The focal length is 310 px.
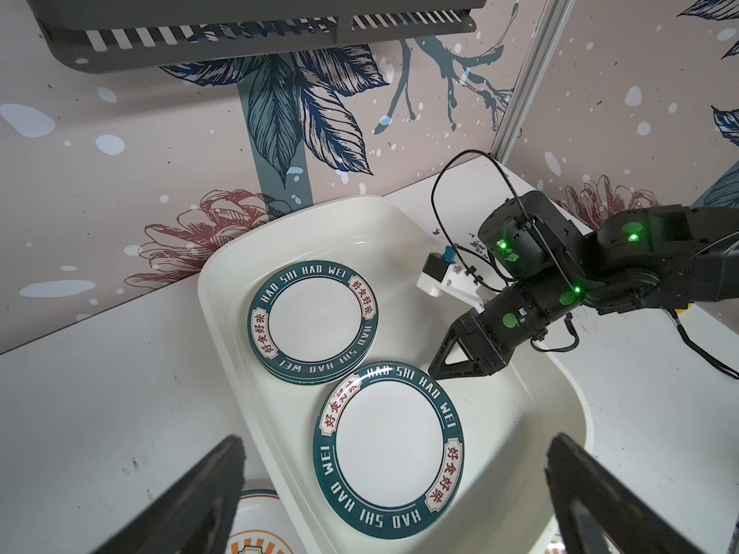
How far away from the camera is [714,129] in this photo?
0.48 m

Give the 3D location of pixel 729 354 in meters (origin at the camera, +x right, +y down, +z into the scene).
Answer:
(0.638, 0.128, 0.499)

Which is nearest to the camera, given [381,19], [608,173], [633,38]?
[381,19]

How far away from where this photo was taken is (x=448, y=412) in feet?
1.31

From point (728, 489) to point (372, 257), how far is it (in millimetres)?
583

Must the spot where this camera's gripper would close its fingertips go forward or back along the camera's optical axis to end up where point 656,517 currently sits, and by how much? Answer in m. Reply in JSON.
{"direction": "back", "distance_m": 0.035}

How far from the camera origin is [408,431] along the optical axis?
1.286 ft

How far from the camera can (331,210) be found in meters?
0.51

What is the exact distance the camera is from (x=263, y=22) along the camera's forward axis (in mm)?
257

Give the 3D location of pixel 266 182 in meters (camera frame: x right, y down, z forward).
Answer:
(-0.164, -0.144, 0.518)

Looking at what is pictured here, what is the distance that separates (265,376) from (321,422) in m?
0.09

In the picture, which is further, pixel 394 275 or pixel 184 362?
pixel 394 275

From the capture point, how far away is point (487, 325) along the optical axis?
0.34m

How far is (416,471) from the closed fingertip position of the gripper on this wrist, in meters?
0.32

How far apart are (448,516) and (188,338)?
1.293ft

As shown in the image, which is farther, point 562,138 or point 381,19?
point 562,138

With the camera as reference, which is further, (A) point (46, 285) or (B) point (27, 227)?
(A) point (46, 285)

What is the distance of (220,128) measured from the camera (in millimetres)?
429

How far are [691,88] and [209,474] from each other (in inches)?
31.75

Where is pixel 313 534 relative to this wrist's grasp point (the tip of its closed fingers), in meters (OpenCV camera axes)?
(-0.054, 0.156, 0.177)

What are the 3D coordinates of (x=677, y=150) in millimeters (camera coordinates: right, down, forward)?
(584, -225, 537)

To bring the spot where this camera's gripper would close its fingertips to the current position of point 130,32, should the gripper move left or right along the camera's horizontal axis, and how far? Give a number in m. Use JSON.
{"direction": "left", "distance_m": 0.169}

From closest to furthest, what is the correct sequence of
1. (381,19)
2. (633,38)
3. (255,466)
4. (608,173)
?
1. (381,19)
2. (255,466)
3. (633,38)
4. (608,173)

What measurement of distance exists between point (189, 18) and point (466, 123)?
2.113 ft

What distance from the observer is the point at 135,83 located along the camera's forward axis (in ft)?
1.16

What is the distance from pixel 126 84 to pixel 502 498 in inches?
23.39

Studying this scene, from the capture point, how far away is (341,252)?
21.76 inches
